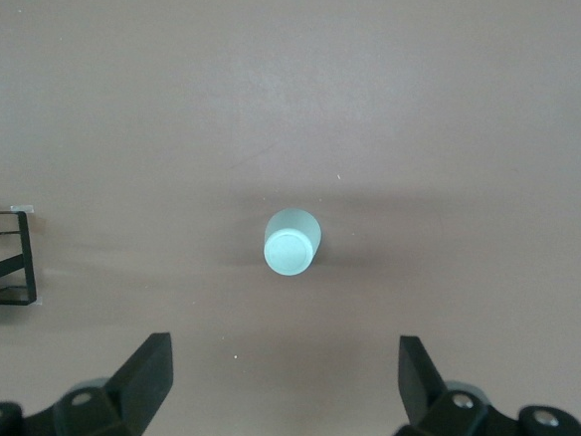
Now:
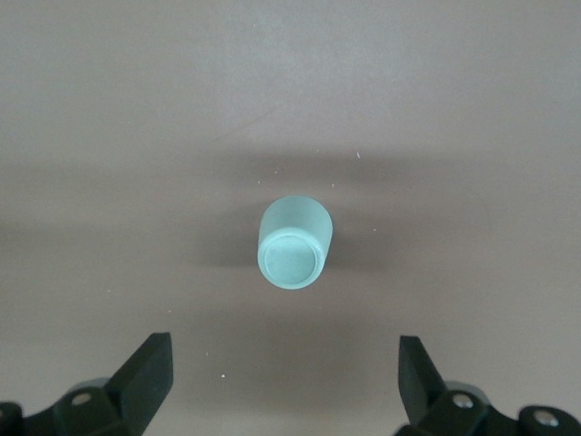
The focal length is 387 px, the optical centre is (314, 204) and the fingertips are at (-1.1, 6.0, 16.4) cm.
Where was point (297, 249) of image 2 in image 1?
[293, 244]
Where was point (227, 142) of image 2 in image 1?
[239, 169]
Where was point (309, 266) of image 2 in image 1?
[302, 257]
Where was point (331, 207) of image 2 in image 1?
[319, 217]
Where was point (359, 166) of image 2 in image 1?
[341, 186]
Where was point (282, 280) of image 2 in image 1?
[281, 267]
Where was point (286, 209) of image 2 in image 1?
[285, 216]
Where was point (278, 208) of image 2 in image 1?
[279, 216]
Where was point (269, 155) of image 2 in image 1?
[271, 178]
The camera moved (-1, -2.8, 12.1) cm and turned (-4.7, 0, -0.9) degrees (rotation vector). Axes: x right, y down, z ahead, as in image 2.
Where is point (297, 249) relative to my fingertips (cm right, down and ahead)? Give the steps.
Same point in image 1: (293, 244)
Lens distortion: small
Corrected for the turn = (293, 244) rotated by (4.7, 0, 0.9) degrees = (293, 212)
Disparity in y = 212 - 249 = -37 px
Pixels from centre = 212 - 204 = 8 px
Depth = (focal length × move down - pixels from centre × move ahead) / disparity = (387 × (-2.8) - 8 × 12.1) / (-37) = (-1083.6 - 96.8) / (-37) = -1180.4 / (-37) = 31.9 cm
Right of the camera = (x - centre x) × depth / focal length = (297 - 314) × 31.9 / 387 = -1.4 cm
Down from the camera = (y - centre y) × depth / focal length = (249 - 204) × 31.9 / 387 = 3.7 cm
Offset = (right, down, depth) - fingertips = (-1.4, 3.7, 31.9) - (-1.1, 6.0, 16.4) = (-0.3, -2.3, 15.5) cm
Between the fingers? no
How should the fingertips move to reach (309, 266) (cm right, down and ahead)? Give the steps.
Same point in image 1: (302, 257)
Lens distortion: small
Corrected for the turn = (302, 257) rotated by (4.7, 0, 0.9) degrees = (302, 225)
Disparity in y = 225 - 266 = -41 px
Pixels from centre = 225 - 204 = 21 px
Depth = (focal length × move down - pixels from centre × move ahead) / disparity = (387 × (-2.8) - 21 × 12.1) / (-41) = (-1083.6 - 254.1) / (-41) = -1337.7 / (-41) = 32.6 cm
Right of the camera = (x - centre x) × depth / focal length = (309 - 314) × 32.6 / 387 = -0.4 cm
Down from the camera = (y - centre y) × depth / focal length = (266 - 204) × 32.6 / 387 = 5.2 cm
Offset = (right, down, depth) - fingertips = (-0.4, 5.2, 32.6) - (-1.1, 6.0, 16.4) = (0.7, -0.8, 16.2) cm
Between the fingers? no
